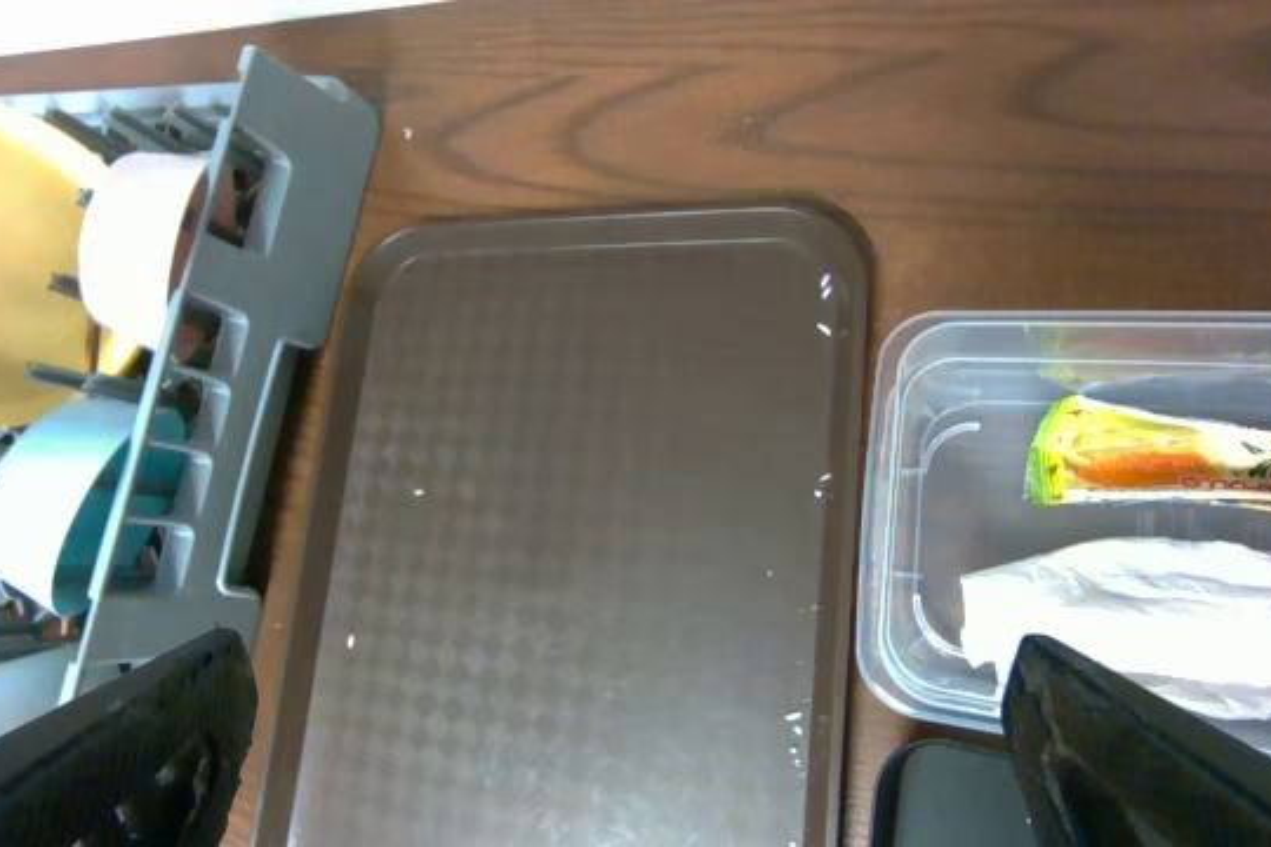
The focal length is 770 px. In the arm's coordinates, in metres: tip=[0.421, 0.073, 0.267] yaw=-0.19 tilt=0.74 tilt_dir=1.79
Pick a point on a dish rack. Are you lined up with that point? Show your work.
Dish rack: pixel (278, 125)
Going straight down, the gripper lands at: (825, 634)
Offset right in the picture ~ -0.271 m
Offset up in the picture ~ 0.268 m
Picture right, in the arm's axes = (cos(yaw), sin(yaw)) = (cos(-0.19), sin(-0.19)) = (0.982, -0.189)
Picture up, in the arm's axes = (-sin(yaw), cos(yaw)) = (0.189, 0.982)
Move = offset right * picture right + offset up * picture up = -0.271 * (0.982, -0.189) + 0.268 * (0.189, 0.982) = (-0.215, 0.314) m
Goal = tip + move = (0.421, 0.073) + (-0.215, 0.314) = (0.206, 0.387) m
Distance to move = sqrt((-0.215)**2 + 0.314**2) = 0.381 m
Lined up (within 0.02 m)? 0.381 >= 0.02, so no
